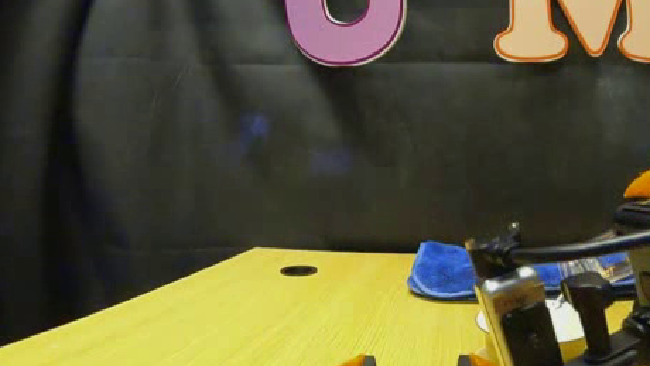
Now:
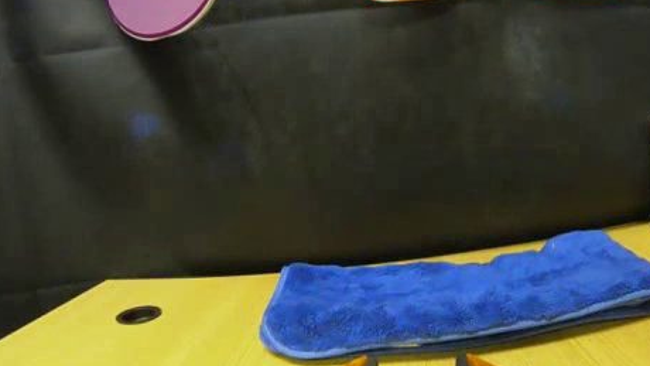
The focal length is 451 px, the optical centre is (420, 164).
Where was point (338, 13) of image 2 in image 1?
[478, 65]
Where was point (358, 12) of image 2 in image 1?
[492, 65]
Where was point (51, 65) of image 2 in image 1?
[238, 72]
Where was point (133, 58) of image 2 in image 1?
[310, 76]
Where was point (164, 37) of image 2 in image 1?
[343, 66]
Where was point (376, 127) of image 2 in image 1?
[497, 151]
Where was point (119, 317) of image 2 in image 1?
[282, 270]
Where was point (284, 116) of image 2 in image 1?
[430, 136]
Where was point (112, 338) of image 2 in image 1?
[278, 282]
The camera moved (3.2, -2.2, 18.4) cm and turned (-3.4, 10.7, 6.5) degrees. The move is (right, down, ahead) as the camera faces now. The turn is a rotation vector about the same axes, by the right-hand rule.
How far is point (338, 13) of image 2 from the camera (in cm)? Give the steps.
In image 1: (478, 65)
Lens distortion: too large to triangulate
Depth ≈ 45.8 cm
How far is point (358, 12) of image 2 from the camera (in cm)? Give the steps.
In image 1: (492, 65)
Lens distortion: too large to triangulate
Depth ≈ 45.9 cm
